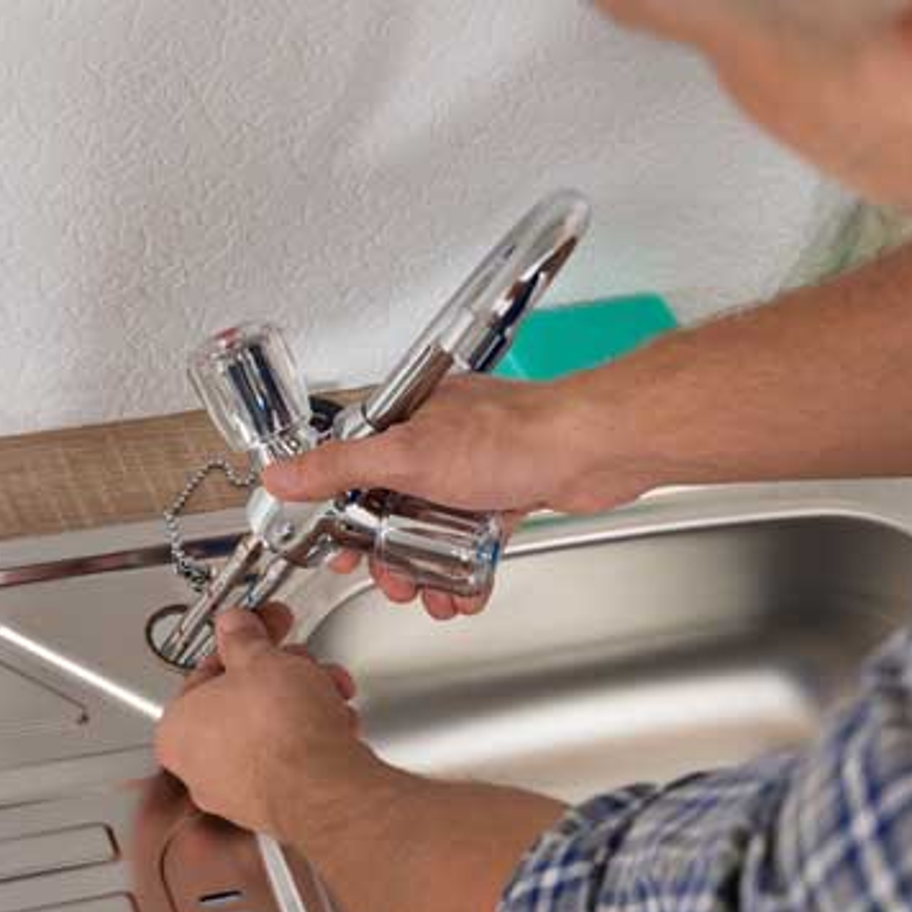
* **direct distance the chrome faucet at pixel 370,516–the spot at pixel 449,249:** 0.9 ft
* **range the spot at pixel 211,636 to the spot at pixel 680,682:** 1.0 ft
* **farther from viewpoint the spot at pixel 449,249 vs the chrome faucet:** the spot at pixel 449,249
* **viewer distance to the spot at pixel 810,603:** 6.0 ft
